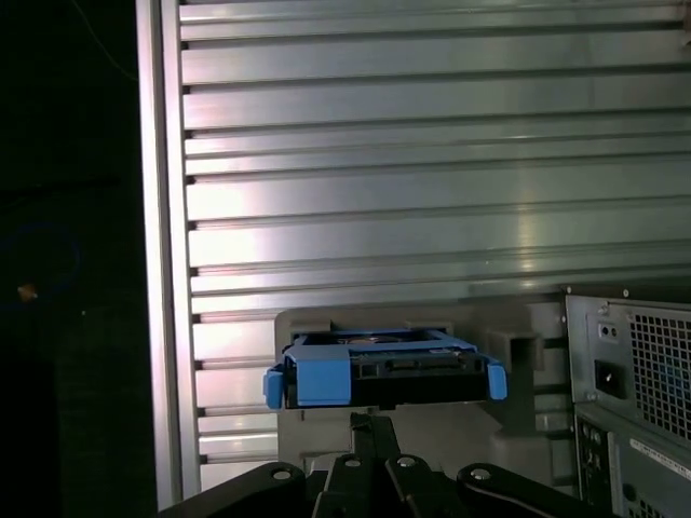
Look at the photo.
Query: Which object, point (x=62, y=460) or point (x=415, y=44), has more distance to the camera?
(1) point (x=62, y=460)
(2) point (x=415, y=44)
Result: 1
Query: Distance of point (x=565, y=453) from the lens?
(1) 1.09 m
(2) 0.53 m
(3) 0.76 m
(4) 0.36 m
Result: 4
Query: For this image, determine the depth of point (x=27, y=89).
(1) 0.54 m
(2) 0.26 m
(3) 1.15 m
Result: 3
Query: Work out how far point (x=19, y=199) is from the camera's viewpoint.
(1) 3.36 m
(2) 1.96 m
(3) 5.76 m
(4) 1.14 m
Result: 4
